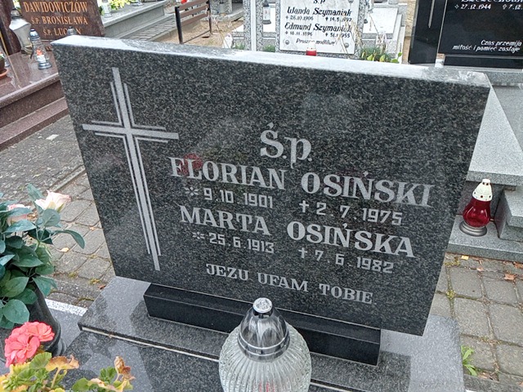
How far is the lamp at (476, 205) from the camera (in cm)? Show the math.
Edge pixels: (485, 178), (471, 235)
Actual size: about 24.9 cm
Apparent size = sqrt((485 - 471)^2 + (235 - 178)^2) = 59 px
Focal length: about 420 px
Depth = focal length * actual size / apparent size = 420 * 24.9 / 59 = 177.3 cm
